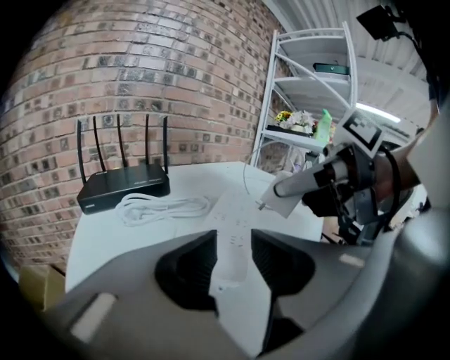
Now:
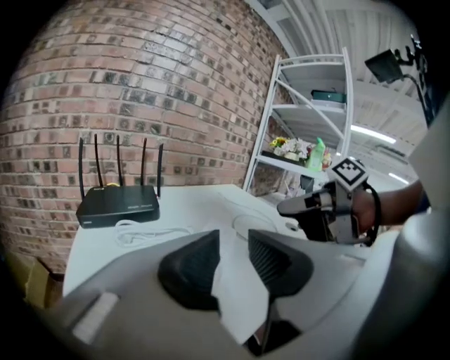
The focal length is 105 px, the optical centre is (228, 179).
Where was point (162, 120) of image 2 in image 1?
[162, 96]
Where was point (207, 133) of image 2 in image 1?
[210, 108]
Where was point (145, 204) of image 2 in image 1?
[153, 179]
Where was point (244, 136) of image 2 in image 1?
[248, 111]
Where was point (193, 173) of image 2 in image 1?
[199, 150]
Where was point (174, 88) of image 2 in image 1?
[173, 64]
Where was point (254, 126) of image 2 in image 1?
[257, 100]
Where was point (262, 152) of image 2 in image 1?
[268, 127]
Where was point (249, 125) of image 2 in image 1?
[253, 99]
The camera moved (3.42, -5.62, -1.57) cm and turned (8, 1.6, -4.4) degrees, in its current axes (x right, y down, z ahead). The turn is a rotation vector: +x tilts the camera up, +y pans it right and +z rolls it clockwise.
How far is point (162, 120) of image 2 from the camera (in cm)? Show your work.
Match in image 1: (162, 96)
Lens distortion: too large to triangulate
Estimated depth ≈ 38.1 cm
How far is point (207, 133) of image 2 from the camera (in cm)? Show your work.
Match in image 1: (210, 108)
Lens distortion: too large to triangulate
Estimated depth ≈ 54.4 cm
